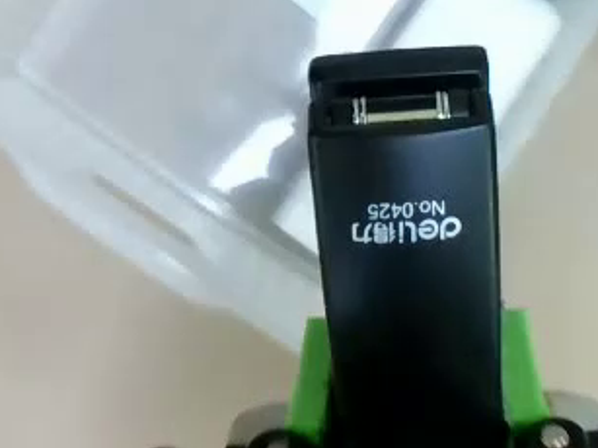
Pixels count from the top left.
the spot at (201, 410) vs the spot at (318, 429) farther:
spot at (201, 410)
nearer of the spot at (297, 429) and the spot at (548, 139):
spot at (297, 429)
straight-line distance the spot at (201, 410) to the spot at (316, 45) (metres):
0.19
